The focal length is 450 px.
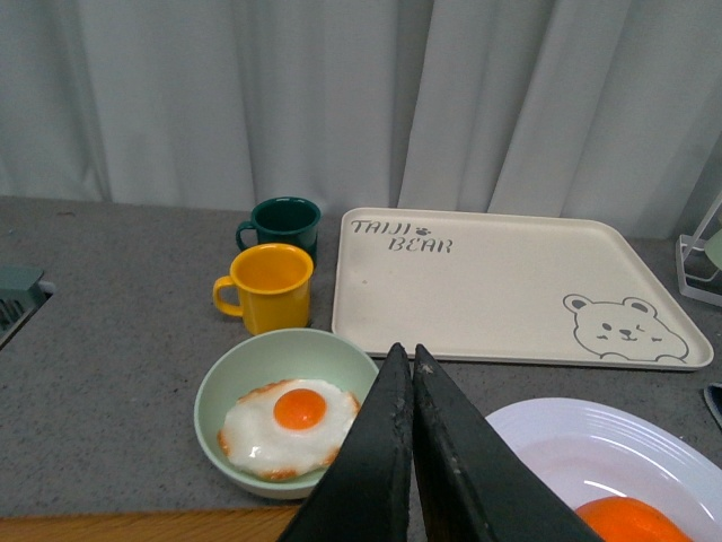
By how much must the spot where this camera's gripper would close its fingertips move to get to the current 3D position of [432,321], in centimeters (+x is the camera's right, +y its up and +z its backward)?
(6.5, -2.7, -36.9)

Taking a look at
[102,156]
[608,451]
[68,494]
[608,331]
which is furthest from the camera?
[102,156]

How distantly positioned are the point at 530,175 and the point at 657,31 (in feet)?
0.64

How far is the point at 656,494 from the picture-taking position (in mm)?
320

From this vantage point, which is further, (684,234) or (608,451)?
(684,234)

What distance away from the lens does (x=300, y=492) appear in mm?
272

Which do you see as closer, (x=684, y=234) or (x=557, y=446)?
(x=557, y=446)

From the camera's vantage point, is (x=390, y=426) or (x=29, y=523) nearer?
(x=390, y=426)

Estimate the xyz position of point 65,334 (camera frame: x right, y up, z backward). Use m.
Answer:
(-0.285, -0.055, -0.432)

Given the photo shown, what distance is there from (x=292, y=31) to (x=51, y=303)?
39.4 centimetres

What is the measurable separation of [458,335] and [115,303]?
360mm

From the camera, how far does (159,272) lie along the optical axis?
20.42 inches

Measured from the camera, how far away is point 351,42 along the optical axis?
19.55 inches

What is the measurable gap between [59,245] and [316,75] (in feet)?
1.25

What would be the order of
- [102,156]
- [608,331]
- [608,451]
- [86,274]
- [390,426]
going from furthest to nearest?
[102,156]
[86,274]
[608,331]
[608,451]
[390,426]

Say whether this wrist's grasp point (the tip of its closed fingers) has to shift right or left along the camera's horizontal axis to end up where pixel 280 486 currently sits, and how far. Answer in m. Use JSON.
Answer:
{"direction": "left", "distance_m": 0.058}

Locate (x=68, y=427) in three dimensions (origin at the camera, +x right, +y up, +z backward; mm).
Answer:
(-230, -118, -351)

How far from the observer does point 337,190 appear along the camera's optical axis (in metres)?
0.61

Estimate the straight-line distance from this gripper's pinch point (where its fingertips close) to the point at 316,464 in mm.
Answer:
240

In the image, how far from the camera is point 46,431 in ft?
1.14

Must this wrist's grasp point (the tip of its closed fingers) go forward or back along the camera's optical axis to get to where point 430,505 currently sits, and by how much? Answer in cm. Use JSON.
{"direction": "back", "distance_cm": 2.3}

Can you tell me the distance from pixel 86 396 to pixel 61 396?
0.02m

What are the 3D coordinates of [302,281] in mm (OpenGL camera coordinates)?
(-52, -4, -410)

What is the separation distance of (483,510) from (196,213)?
2.088 ft

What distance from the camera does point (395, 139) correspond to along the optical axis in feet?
1.89

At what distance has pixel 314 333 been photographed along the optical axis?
14.52 inches

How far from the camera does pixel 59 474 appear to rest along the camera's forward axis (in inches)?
12.59
